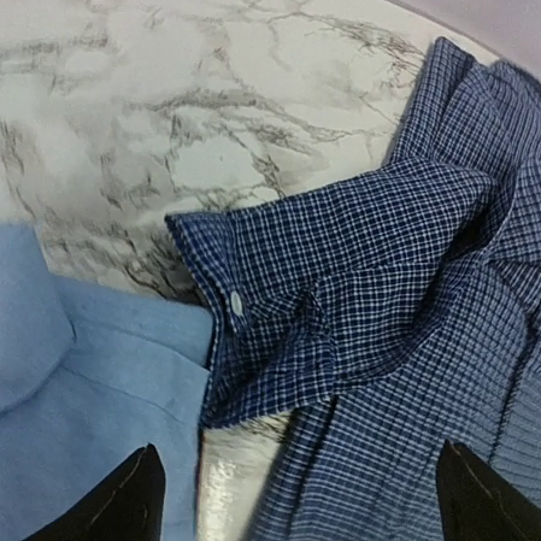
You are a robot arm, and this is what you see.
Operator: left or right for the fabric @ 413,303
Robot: right
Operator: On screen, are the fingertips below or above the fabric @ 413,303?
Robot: below
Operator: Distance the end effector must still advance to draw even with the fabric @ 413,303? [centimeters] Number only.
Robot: 14.6
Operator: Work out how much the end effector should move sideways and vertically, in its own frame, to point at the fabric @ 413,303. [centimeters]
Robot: right: 7.0, down: 3.8
